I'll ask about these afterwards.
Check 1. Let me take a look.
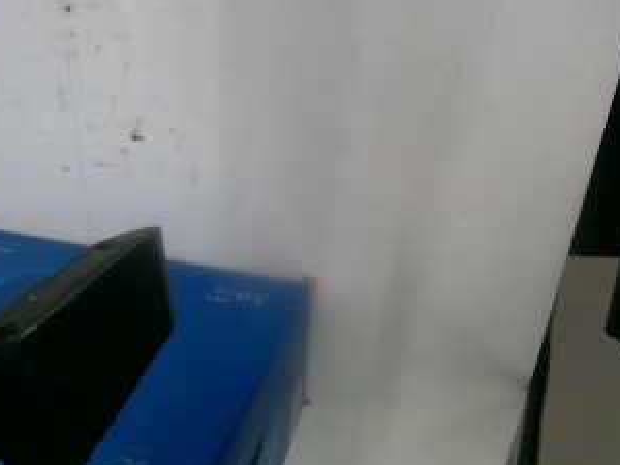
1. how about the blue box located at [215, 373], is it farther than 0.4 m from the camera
No
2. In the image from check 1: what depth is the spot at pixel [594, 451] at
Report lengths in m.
1.019 m
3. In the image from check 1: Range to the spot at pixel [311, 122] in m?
0.249 m
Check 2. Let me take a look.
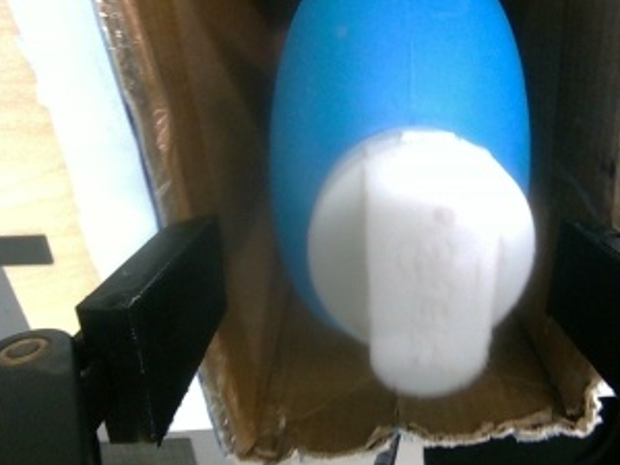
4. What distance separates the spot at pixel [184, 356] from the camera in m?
0.080 m
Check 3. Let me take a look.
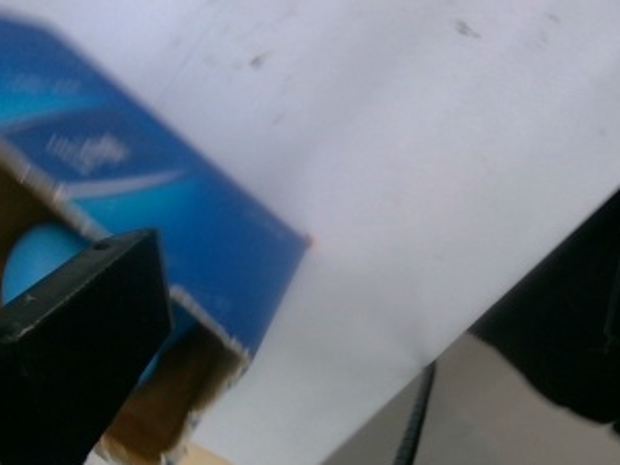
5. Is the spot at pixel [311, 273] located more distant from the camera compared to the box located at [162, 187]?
Yes
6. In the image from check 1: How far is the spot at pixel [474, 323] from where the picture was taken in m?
0.269 m
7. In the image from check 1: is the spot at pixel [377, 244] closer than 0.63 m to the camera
Yes
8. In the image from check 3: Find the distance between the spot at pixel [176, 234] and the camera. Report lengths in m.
0.231 m
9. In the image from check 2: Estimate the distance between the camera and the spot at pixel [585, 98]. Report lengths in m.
0.094 m
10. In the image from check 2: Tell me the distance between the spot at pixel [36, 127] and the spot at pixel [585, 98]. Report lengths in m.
0.299 m
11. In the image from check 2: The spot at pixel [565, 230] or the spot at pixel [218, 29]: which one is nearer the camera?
The spot at pixel [565, 230]
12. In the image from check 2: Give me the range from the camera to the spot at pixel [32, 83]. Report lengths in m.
0.274 m
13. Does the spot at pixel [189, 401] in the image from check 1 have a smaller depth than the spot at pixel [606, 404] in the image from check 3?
Yes
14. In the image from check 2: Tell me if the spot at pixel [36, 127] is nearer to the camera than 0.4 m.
Yes
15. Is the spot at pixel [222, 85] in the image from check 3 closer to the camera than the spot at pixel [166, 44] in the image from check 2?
No
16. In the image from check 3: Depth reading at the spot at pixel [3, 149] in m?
0.188 m
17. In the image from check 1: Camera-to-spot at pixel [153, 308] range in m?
0.097 m
